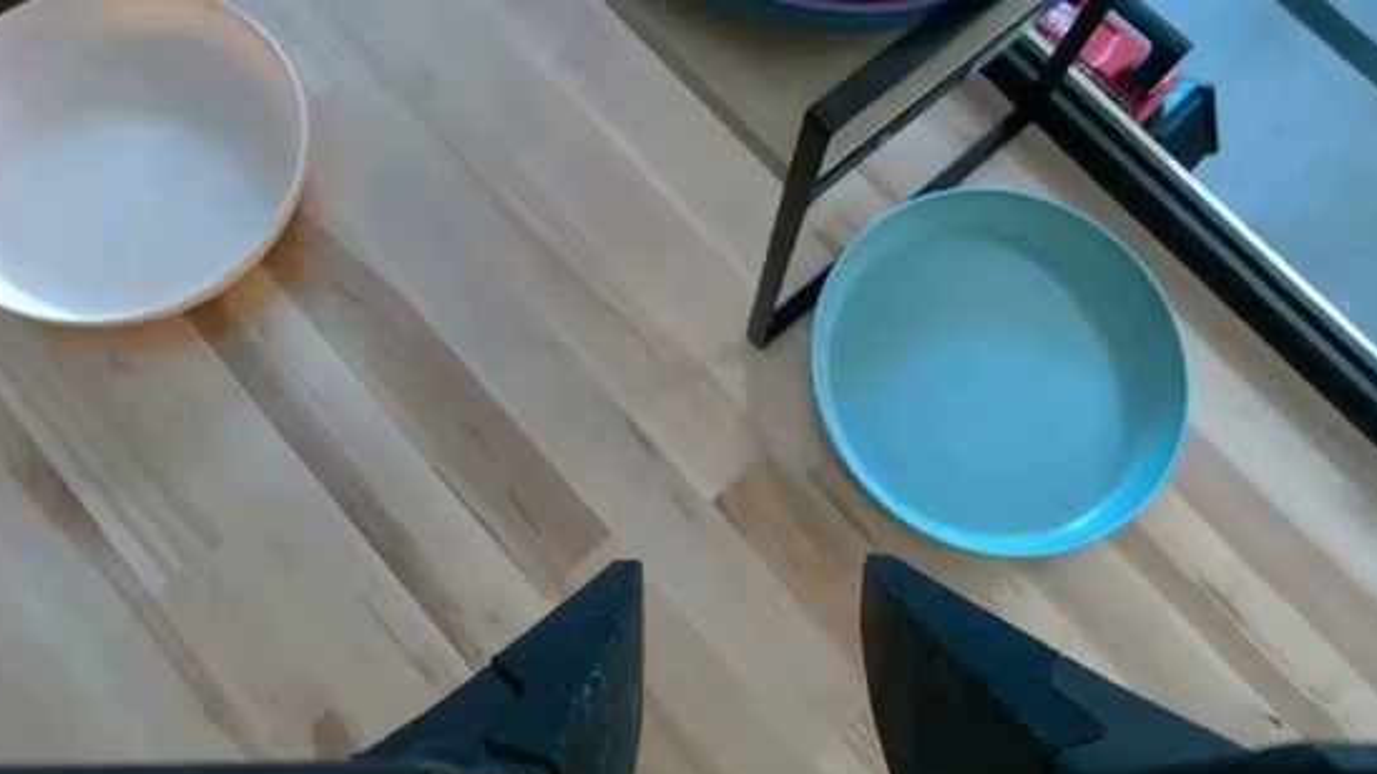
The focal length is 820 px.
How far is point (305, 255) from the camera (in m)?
0.408
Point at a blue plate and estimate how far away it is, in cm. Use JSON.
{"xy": [998, 355], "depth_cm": 41.3}
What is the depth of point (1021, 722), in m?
0.065
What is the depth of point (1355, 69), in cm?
151.0
